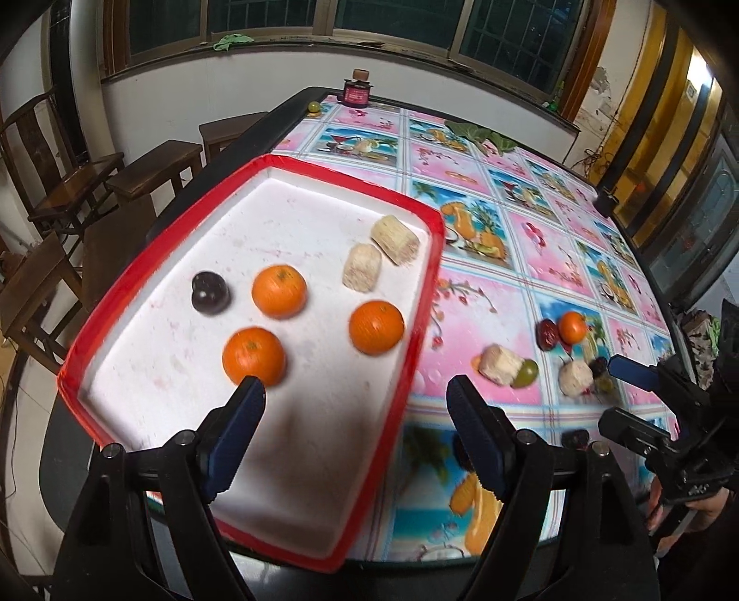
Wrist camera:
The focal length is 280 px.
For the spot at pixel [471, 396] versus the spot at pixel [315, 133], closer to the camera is the spot at pixel [471, 396].
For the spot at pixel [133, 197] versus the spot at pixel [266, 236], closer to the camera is the spot at pixel [266, 236].
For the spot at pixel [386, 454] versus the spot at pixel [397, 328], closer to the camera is the spot at pixel [386, 454].
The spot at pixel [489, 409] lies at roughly 8.5cm from the camera.
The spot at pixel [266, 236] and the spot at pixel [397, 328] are 14.3cm apart.
